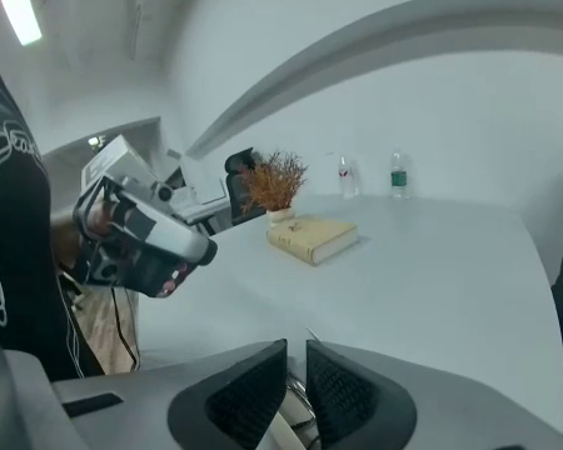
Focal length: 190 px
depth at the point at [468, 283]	22 centimeters
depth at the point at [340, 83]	77 centimeters
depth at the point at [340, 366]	6 centimeters
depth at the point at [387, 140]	72 centimeters
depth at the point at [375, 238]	45 centimeters
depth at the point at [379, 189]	83 centimeters
